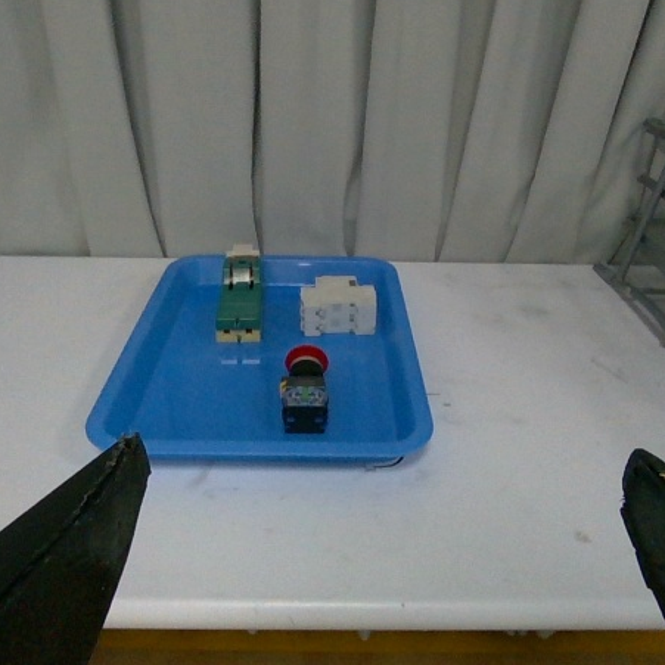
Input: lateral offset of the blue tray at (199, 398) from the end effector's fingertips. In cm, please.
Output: 11.8 cm left
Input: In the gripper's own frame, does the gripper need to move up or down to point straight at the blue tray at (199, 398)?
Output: down
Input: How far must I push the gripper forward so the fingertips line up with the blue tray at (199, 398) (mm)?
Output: 342 mm
